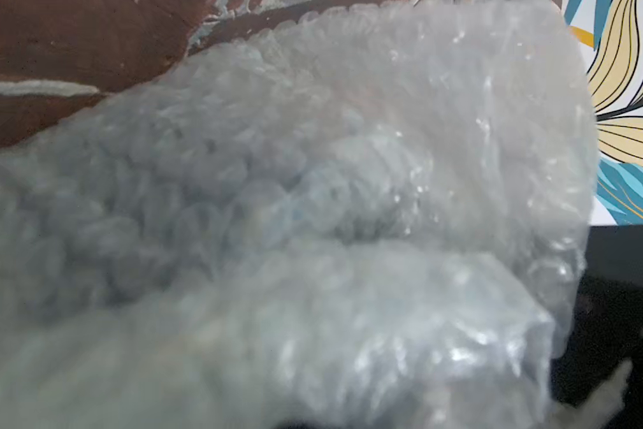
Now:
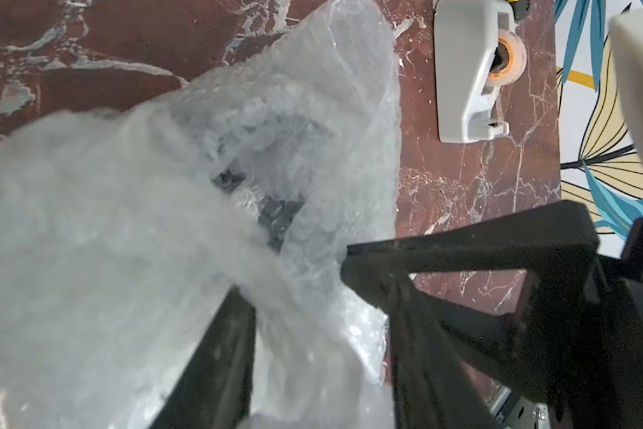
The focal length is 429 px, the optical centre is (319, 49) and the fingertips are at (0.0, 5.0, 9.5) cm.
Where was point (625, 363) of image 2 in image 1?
out of view
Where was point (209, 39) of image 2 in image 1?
[161, 29]
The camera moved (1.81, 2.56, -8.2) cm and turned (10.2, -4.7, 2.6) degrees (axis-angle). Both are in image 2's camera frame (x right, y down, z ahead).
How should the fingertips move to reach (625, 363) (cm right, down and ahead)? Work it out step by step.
In image 1: out of view, so can't triangulate
Depth ≈ 10.7 cm
Right of the camera ≈ 7.7 cm
Down from the camera ≈ 7.4 cm
From the fingertips = (right, down, depth) - fingertips = (7.7, 7.4, 10.7) - (0.0, 5.0, 9.5) = (7.7, 2.4, 1.2) cm
If I closed now, would that point be between the fingertips? no
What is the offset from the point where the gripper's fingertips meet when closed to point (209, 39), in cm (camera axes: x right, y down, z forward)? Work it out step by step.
In image 1: (161, 29)
Lens distortion: small
With the camera's turn undone = (161, 29) rotated by (-10.2, 4.7, -2.6) degrees = (200, 112)
Shift in y = 112 - 39 = 73 px
Pixels from centre = 112 - 49 = 63 px
Depth = (focal length * move down - pixels from centre * move ahead) / shift = (429 * 2.56 - 63 * (-8.2)) / 73 = (1098.24 - (-516.6)) / 73 = 1614.84 / 73 = 22.1 cm
Right of the camera = (x - centre x) * depth / focal length = (209 - 319) * 22.1 / 429 = -5.7 cm
Down from the camera = (y - centre y) * depth / focal length = (39 - 49) * 22.1 / 429 = -0.5 cm
From the fingertips = (right, down, depth) - fingertips = (-5.7, -0.5, 22.1) - (0.0, 5.0, 9.5) = (-5.7, -5.5, 12.6) cm
If I closed now, would that point be between the fingertips? no
